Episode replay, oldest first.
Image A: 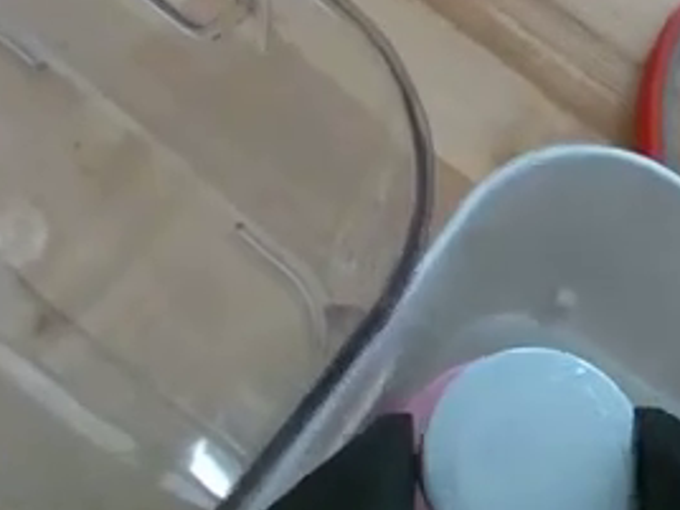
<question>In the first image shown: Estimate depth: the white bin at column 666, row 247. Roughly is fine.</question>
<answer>The depth is 14 cm.</answer>
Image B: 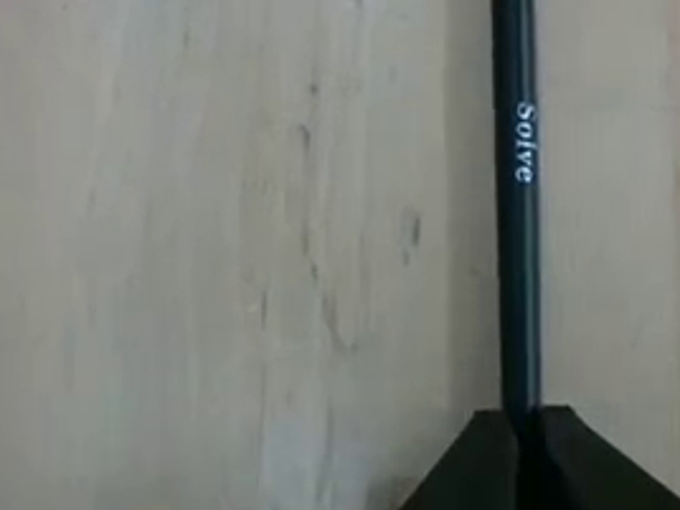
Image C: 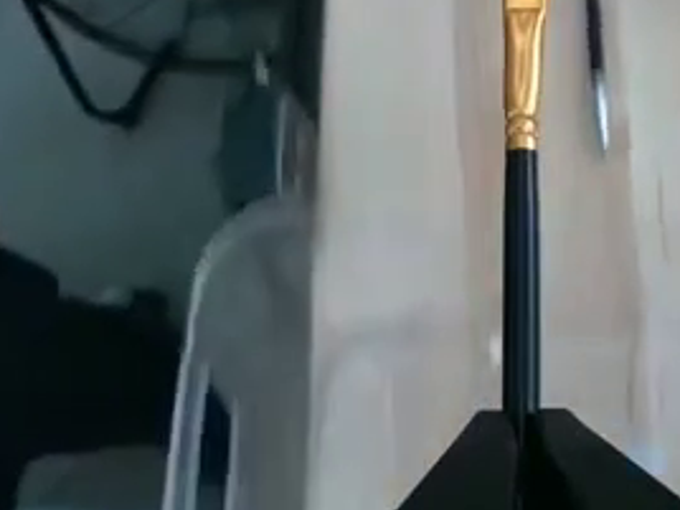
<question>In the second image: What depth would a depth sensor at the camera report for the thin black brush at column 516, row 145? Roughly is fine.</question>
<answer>The camera is 12 cm from the thin black brush at column 516, row 145.</answer>
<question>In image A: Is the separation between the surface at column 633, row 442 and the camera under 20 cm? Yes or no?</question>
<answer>yes</answer>
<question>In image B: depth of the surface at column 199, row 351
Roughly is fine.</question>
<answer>12 cm or so.</answer>
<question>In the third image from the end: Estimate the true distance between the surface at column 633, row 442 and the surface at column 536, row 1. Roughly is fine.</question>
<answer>Approximately 16 cm.</answer>
